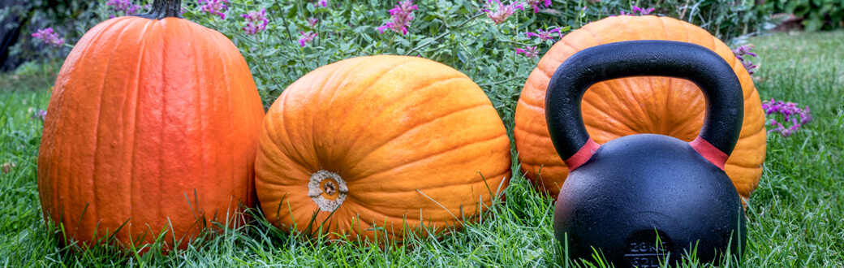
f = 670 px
<question>If I set the kettlebell handle at pixel (645, 65) beside the pumpkin at pixel (634, 102), which one is bigger?</question>
<answer>The pumpkin</answer>
